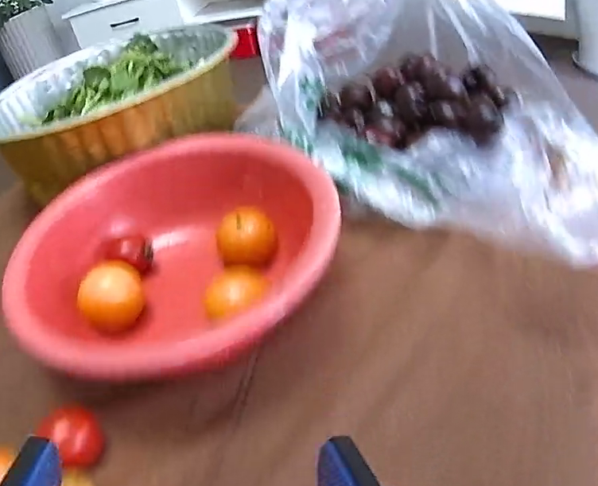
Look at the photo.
z offset the point at [84, 178] from the point at [595, 191] ... 10.7 centimeters
distance the point at [84, 178] to the point at [595, 191] ... 33.7 centimeters
deeper object, the point at [277, 391] vs the point at [530, 49] ... The point at [530, 49]
the point at [534, 78] / the point at [179, 441] distance ... 33.2 centimeters
the point at [114, 145] vs the point at [179, 441] depth delta ... 10.8 centimeters
